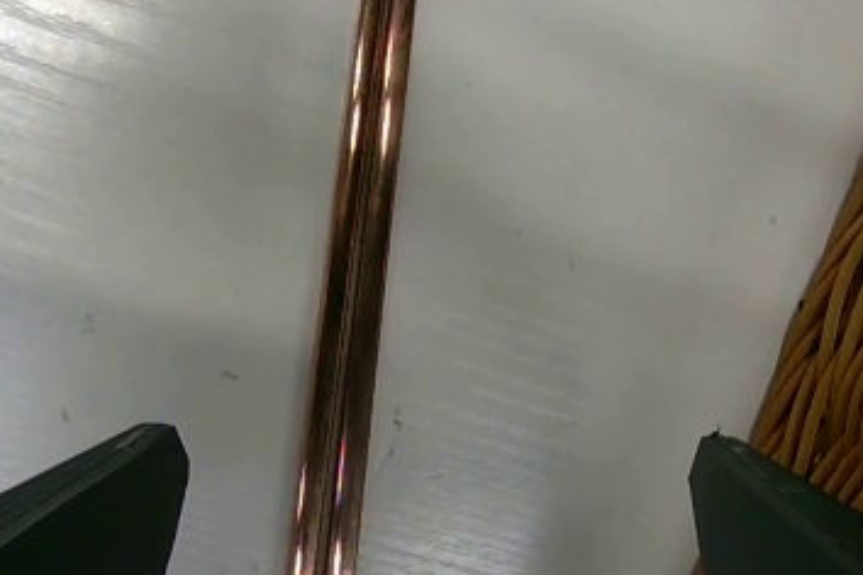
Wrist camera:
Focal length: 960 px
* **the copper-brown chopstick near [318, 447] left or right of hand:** Left
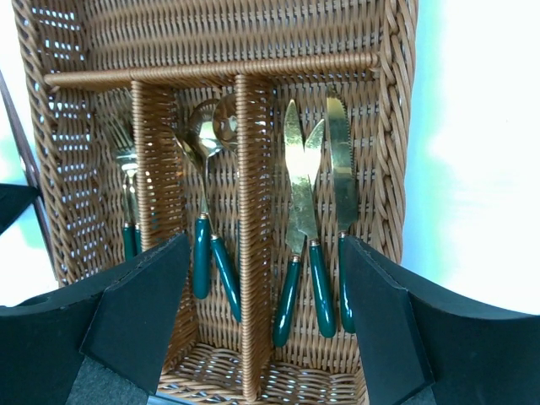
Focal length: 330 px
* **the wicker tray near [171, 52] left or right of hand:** Left
